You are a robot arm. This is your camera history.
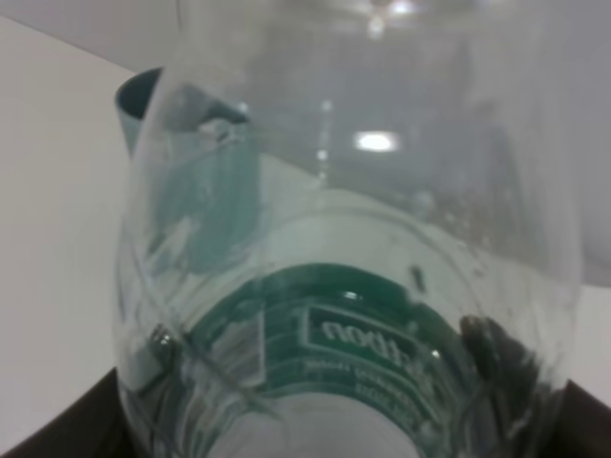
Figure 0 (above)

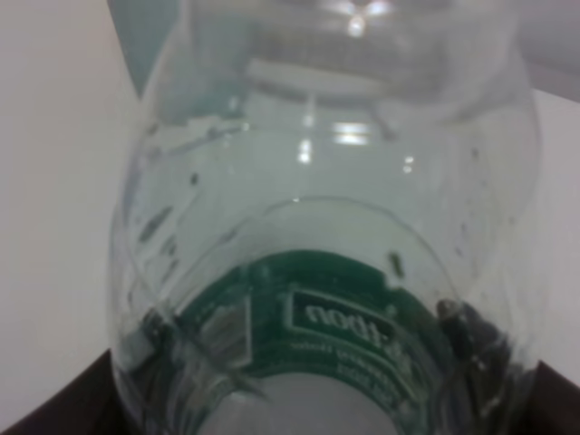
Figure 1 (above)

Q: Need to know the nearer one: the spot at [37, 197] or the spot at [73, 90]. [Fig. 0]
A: The spot at [37, 197].
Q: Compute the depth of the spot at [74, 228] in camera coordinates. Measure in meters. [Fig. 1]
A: 0.223 meters.
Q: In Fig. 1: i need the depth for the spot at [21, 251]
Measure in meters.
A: 0.213 meters.
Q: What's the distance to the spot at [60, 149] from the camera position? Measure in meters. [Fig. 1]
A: 0.267 meters.
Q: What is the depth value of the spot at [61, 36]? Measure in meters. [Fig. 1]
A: 0.359 meters.
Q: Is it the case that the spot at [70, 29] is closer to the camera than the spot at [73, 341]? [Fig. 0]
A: No.
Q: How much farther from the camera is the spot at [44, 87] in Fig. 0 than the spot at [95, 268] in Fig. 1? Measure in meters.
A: 0.345 meters.
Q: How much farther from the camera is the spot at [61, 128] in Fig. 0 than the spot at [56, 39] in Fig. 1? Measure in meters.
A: 0.131 meters.
